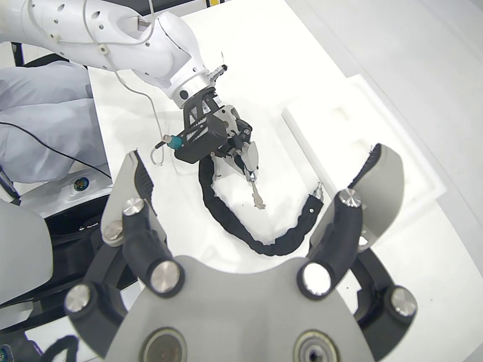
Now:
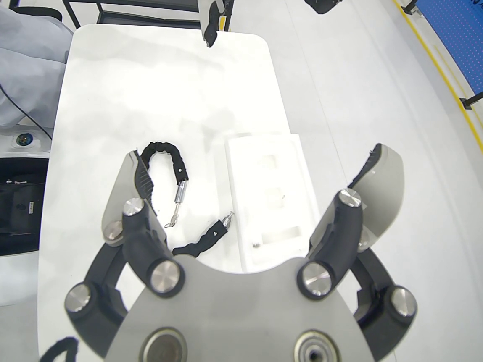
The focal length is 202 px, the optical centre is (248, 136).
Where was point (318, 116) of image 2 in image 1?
[348, 63]
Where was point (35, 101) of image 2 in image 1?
[78, 143]
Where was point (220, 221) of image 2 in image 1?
[311, 196]
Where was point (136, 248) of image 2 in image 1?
on the gripper
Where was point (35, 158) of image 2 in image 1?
[98, 198]
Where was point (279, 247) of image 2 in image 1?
hidden
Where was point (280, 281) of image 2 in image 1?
on the gripper
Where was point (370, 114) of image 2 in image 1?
[402, 40]
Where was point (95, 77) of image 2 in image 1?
[124, 95]
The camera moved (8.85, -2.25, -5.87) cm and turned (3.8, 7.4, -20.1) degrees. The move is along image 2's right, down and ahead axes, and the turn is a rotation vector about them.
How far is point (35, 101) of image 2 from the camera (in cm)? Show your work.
In image 1: (78, 143)
Lens distortion: too large to triangulate
Depth by eye ≈ 55.6 cm
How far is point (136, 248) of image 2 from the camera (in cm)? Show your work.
In image 1: it moves with the camera, so can't triangulate
Depth by eye ≈ 6.5 cm
